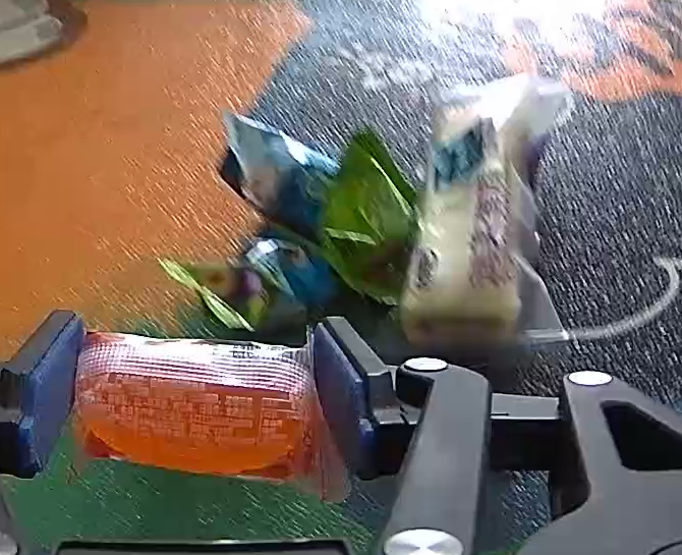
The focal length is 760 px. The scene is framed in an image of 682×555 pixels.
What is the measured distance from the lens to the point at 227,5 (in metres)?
0.421

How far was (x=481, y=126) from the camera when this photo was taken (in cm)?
28.3

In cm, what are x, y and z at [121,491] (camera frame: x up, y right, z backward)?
(-7.1, -6.7, -23.1)

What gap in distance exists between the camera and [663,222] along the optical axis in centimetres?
28.9

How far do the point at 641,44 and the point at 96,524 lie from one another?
1.110ft

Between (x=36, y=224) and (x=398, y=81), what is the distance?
182 mm

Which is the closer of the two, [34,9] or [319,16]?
[319,16]

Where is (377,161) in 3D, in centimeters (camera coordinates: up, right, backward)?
(4.2, 1.4, -27.7)

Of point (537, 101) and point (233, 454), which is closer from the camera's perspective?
point (233, 454)

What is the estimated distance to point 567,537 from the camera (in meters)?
0.064

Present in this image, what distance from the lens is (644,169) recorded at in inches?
12.14

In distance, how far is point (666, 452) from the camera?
0.084 meters

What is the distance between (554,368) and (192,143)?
0.191 meters

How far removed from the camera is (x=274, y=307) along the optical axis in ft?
0.825

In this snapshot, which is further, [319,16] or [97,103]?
[319,16]

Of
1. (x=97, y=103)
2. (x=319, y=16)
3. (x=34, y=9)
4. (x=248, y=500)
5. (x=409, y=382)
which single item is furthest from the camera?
(x=34, y=9)

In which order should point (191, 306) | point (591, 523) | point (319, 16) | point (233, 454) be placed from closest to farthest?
1. point (591, 523)
2. point (233, 454)
3. point (191, 306)
4. point (319, 16)

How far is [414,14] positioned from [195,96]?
130 millimetres

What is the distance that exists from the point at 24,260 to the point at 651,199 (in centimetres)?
26.2

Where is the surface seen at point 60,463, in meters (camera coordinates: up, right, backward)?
(-0.065, -0.091, -0.237)

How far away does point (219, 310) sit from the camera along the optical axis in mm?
239

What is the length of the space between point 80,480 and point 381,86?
22.7 centimetres

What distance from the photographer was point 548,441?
9.5cm
